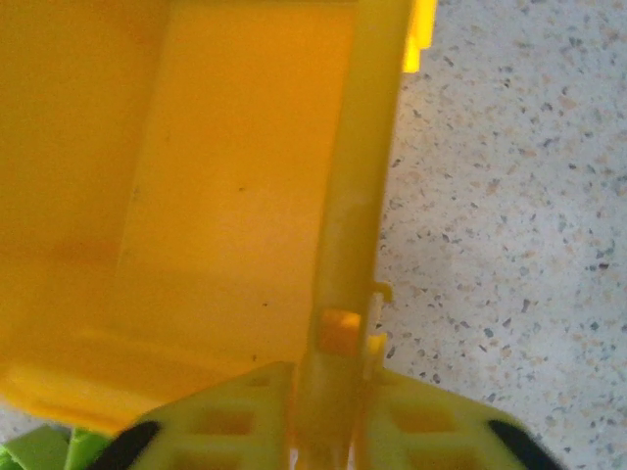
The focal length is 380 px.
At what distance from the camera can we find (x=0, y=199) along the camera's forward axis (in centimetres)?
10.9

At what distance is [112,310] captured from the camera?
0.511 feet

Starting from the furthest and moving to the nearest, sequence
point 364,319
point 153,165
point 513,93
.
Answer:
point 153,165 > point 513,93 > point 364,319

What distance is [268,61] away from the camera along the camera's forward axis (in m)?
0.156

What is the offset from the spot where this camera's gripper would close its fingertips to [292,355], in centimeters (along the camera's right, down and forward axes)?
(-1.0, 1.0, 5.2)

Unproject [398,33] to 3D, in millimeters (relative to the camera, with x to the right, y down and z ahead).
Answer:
(15, -37, 68)

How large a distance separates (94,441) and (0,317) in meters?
0.063

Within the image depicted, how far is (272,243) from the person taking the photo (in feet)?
0.492

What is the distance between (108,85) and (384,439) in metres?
0.148

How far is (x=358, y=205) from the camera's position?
6.6 centimetres

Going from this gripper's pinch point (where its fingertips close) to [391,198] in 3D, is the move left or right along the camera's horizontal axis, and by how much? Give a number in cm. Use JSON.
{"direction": "right", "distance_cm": 2.7}

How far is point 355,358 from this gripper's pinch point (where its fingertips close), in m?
0.030

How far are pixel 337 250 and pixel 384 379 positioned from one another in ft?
0.100

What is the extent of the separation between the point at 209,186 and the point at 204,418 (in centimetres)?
10.7

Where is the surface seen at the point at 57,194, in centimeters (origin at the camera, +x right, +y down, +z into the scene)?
(-8.5, -1.5, 12.5)

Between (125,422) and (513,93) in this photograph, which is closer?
(125,422)

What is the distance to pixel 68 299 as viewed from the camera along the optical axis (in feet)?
0.438

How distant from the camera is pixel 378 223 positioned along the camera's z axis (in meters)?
0.067

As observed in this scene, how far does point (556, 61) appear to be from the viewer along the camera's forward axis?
0.441 ft

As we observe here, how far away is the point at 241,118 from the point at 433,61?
78 mm

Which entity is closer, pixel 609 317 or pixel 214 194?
pixel 609 317

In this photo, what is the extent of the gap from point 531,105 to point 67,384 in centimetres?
17.7

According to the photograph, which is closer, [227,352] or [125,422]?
[125,422]

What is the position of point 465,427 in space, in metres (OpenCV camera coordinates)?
(0.024, 0.030, 0.061)

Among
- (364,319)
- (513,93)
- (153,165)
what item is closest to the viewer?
(364,319)

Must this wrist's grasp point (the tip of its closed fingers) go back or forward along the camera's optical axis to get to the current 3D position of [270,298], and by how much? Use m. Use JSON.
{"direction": "forward", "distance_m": 0.055}

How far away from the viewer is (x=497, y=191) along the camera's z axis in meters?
0.136
